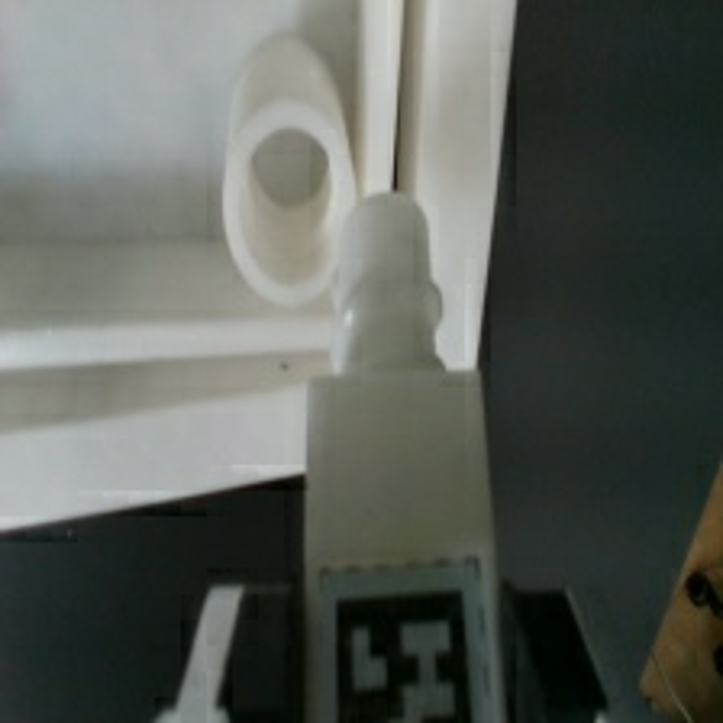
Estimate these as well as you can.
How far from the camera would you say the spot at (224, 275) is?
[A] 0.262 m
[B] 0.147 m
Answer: B
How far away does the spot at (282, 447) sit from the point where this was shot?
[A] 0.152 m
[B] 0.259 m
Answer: A
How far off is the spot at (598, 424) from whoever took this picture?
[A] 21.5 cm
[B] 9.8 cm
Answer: A
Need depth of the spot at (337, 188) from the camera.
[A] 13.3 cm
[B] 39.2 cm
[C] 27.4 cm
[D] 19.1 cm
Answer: A
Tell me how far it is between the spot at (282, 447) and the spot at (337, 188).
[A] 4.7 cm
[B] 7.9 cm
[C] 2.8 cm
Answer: A
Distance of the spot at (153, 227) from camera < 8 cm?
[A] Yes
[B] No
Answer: B
